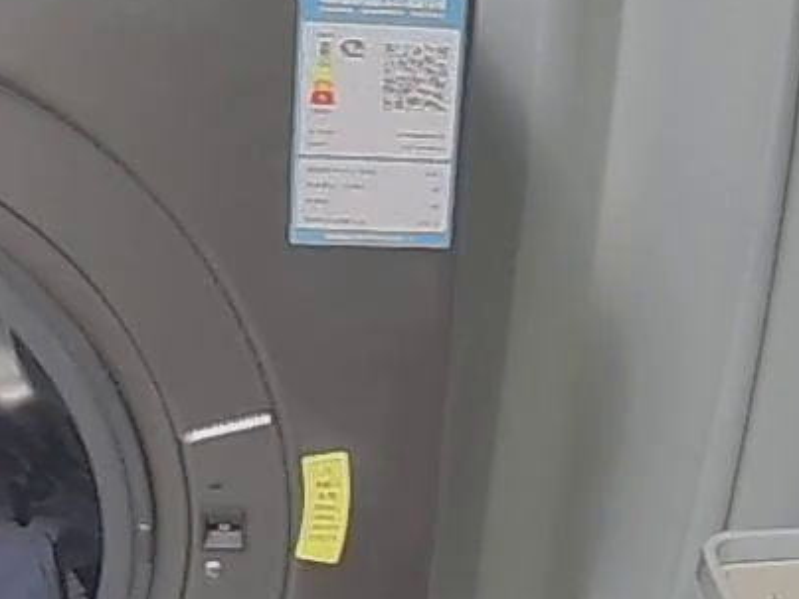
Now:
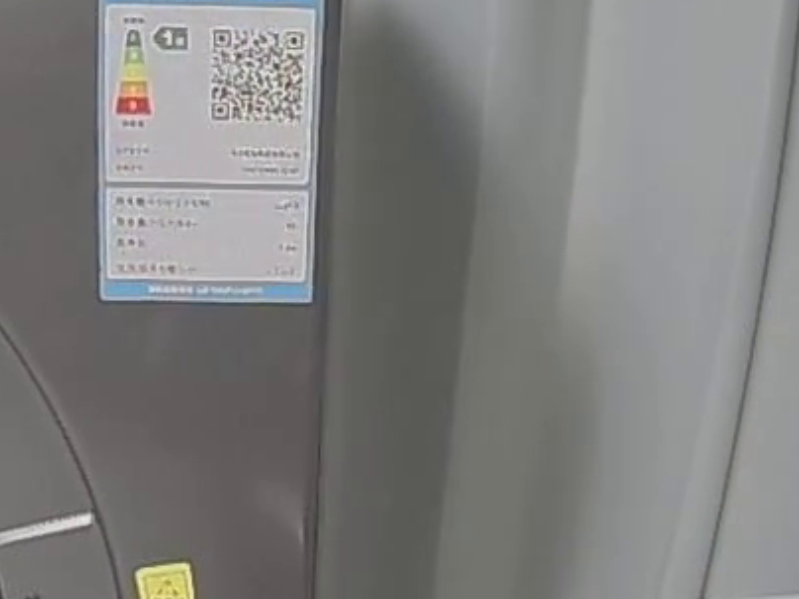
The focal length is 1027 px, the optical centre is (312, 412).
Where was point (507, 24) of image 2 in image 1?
[553, 30]
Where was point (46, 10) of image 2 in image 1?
[256, 23]
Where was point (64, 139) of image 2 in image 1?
[266, 121]
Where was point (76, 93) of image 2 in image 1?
[277, 87]
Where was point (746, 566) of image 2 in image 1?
[765, 502]
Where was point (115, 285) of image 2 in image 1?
[302, 233]
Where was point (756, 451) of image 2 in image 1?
[770, 417]
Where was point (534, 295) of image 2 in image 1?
[572, 273]
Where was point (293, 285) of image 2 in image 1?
[437, 235]
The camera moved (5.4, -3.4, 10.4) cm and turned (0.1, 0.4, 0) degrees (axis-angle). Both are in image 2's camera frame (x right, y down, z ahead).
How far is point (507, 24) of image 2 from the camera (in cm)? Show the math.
Match in image 1: (553, 30)
Lens distortion: too large to triangulate
Depth ≈ 78.6 cm
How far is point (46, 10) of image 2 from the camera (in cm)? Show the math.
Match in image 1: (256, 23)
Lens distortion: too large to triangulate
Depth ≈ 28.9 cm
